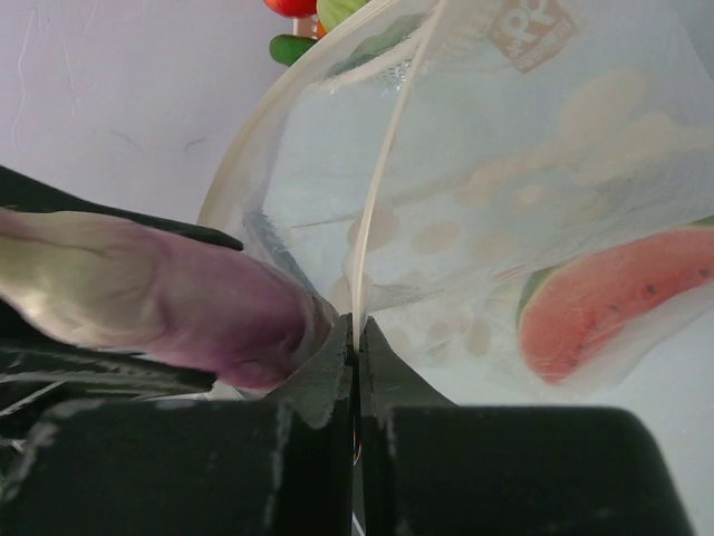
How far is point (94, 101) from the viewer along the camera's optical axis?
1.856ft

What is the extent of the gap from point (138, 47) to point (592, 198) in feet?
1.84

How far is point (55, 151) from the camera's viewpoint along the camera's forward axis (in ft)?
1.89

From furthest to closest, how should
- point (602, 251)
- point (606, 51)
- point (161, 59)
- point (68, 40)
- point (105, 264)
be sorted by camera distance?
1. point (161, 59)
2. point (68, 40)
3. point (602, 251)
4. point (606, 51)
5. point (105, 264)

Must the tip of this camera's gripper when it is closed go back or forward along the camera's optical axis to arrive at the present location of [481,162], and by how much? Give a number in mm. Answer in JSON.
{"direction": "forward", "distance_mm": 111}

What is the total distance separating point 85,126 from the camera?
0.58 meters

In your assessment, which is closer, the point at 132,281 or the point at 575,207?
the point at 132,281

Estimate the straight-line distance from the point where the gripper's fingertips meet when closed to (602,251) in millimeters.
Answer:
205

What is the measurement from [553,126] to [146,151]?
1.868 feet

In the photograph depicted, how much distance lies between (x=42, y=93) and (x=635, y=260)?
0.65 metres

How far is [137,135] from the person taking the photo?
61.6 centimetres

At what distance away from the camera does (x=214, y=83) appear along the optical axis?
2.048ft

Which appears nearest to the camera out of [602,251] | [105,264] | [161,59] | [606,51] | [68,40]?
[105,264]

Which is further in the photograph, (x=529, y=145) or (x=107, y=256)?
(x=529, y=145)

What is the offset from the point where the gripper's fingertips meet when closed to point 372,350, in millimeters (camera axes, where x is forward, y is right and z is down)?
(-43, 5, 4)

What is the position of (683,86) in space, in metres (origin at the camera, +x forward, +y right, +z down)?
(0.250, 0.191, -0.103)

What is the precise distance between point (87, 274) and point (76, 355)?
0.03 m

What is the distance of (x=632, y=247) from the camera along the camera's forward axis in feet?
0.88

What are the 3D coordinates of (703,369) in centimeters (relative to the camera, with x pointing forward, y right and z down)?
(25.5, 20.8, 6.2)

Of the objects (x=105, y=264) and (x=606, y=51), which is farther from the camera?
(x=606, y=51)

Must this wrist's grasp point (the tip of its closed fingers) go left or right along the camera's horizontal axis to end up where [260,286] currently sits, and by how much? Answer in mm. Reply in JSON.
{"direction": "left", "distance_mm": 27}

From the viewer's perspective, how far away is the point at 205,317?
114mm

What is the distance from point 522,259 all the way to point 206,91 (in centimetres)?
53.0

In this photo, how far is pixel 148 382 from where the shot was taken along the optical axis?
123 millimetres

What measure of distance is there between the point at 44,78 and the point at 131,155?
13.2 cm

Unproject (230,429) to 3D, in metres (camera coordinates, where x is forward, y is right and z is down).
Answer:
(0.033, -0.009, 0.012)

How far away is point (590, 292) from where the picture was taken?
27.3 centimetres
